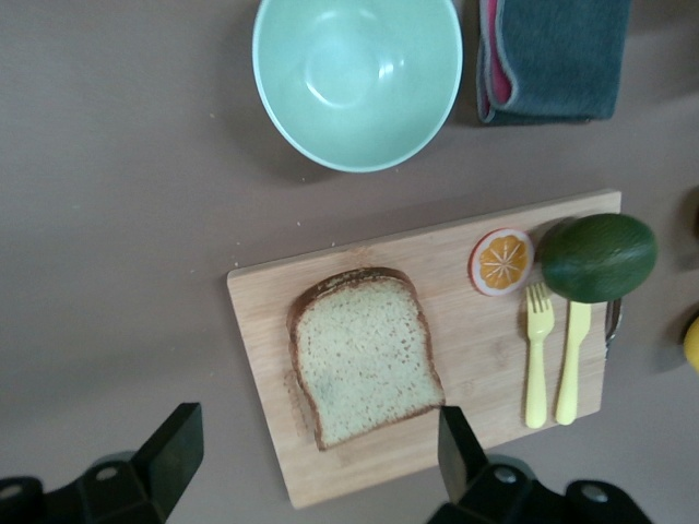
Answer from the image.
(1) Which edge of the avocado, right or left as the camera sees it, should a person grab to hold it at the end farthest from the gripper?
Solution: right
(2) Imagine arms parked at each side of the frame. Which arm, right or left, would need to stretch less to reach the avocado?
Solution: right
